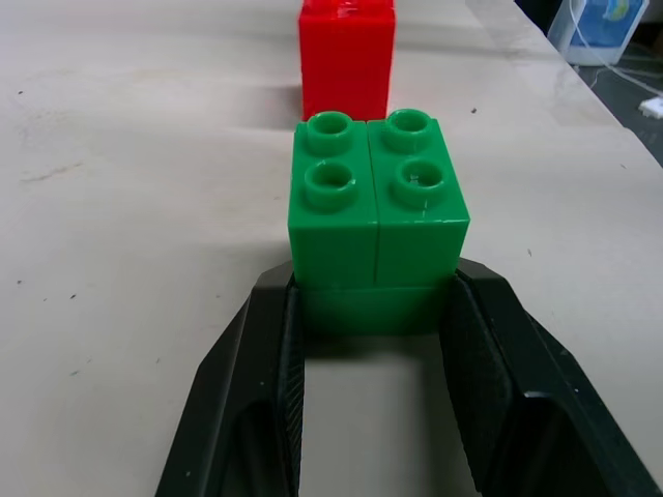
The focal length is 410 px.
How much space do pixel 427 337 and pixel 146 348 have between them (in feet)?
0.20

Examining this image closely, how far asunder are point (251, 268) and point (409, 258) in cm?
4.1

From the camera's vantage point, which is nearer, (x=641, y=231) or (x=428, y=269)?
(x=428, y=269)

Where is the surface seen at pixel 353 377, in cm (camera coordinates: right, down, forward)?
(0.4, 2.6, 8.3)

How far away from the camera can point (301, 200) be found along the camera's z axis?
0.08 metres

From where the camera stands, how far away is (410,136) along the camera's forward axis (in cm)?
8.7

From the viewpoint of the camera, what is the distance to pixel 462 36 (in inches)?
8.05

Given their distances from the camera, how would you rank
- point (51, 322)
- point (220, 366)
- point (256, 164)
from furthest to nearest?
point (256, 164), point (51, 322), point (220, 366)

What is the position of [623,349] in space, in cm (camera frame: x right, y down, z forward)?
(6.5, 2.2, 9.0)

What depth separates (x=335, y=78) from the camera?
135mm

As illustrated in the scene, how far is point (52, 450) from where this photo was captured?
0.245 ft

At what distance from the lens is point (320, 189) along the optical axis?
0.251 feet

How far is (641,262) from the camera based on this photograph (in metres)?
0.11

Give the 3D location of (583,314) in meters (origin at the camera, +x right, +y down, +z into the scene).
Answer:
(0.059, 0.015, 0.096)

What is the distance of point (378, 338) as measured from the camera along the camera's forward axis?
0.295 feet

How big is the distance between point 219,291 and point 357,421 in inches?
1.71

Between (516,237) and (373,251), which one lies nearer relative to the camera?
(373,251)

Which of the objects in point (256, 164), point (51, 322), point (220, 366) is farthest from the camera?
point (256, 164)

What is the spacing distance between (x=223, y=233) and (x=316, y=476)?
0.07 meters

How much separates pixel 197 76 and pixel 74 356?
0.12m

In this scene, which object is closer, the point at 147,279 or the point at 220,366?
the point at 220,366

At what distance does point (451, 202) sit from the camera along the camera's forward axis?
7.8cm
